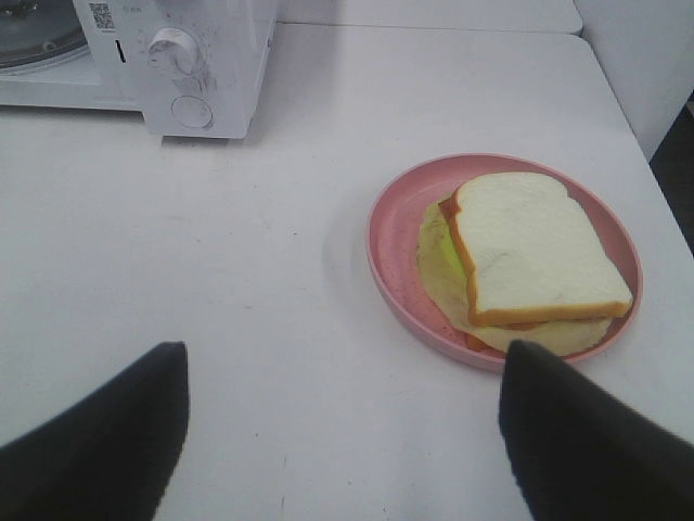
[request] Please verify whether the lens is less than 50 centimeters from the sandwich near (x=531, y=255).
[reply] yes
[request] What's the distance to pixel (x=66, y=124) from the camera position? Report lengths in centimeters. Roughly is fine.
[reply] 55 centimeters or so.
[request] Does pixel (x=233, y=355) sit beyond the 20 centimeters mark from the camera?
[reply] yes
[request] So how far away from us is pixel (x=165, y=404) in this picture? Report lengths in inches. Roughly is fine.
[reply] The camera is 4 inches from pixel (x=165, y=404).
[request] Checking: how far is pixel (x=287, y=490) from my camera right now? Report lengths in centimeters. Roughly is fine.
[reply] About 33 centimeters.
